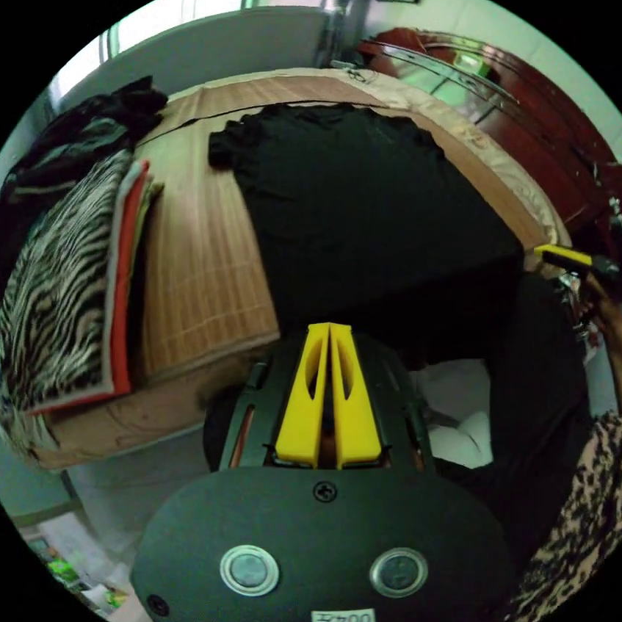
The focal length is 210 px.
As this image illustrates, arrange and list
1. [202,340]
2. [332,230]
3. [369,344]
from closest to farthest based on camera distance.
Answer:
[369,344] < [202,340] < [332,230]

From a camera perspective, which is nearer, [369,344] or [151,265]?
[369,344]

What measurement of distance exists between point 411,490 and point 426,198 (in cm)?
46.1

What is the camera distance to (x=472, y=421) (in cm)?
34.8

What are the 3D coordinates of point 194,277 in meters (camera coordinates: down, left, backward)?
(-0.050, 0.164, -0.265)

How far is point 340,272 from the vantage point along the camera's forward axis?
0.906 feet

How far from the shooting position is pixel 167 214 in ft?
1.017

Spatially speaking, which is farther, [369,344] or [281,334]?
[281,334]

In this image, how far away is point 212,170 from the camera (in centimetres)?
35.3

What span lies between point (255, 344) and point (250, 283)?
0.082m

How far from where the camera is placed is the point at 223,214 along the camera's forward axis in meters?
0.309

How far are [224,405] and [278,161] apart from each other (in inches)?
17.28

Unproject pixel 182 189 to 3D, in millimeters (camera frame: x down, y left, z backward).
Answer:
(-246, 259, -334)

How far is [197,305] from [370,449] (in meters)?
0.263

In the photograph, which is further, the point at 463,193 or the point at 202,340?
the point at 463,193

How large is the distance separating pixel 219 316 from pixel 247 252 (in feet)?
0.331

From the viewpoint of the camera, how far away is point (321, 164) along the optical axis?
362mm

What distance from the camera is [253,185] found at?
328mm

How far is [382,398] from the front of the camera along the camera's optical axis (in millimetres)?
73

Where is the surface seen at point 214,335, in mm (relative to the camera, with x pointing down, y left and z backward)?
(28, 118, -236)

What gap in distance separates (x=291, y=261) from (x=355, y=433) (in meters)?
0.246

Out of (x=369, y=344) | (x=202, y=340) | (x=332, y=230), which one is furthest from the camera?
(x=332, y=230)

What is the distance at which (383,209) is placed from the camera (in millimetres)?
323
